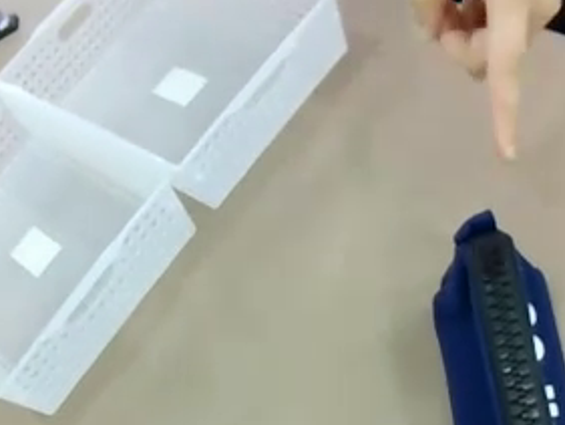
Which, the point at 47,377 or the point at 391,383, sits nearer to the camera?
the point at 391,383

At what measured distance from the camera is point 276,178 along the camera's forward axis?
59.5 centimetres

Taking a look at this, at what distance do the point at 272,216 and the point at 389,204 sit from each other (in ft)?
0.304

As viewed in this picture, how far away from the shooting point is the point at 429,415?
17.61 inches

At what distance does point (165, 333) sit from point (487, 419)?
0.878ft

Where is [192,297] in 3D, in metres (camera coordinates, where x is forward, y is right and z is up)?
(0.559, -0.070, -0.065)

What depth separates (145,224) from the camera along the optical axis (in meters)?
0.534

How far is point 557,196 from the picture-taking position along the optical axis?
0.500 meters

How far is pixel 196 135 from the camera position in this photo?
0.651 metres

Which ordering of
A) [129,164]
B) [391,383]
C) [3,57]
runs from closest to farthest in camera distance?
[391,383]
[129,164]
[3,57]

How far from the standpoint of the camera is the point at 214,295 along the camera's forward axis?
553 mm

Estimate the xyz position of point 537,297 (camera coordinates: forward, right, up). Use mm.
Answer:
(434, 159, -49)

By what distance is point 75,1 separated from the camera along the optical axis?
72.6cm

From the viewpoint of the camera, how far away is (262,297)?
0.538 m

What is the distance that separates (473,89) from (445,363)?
0.241m

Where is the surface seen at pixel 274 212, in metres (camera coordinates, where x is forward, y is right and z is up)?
(0.576, -0.006, 0.000)

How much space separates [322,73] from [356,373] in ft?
0.908

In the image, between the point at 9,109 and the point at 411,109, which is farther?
the point at 9,109

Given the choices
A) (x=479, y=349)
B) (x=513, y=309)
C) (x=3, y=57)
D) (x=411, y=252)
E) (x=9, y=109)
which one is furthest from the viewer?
(x=3, y=57)

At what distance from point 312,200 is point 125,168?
0.158 meters

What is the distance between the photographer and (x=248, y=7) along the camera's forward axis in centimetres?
69.4

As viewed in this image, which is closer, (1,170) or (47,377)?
(47,377)

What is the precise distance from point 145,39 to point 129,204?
22.0 cm
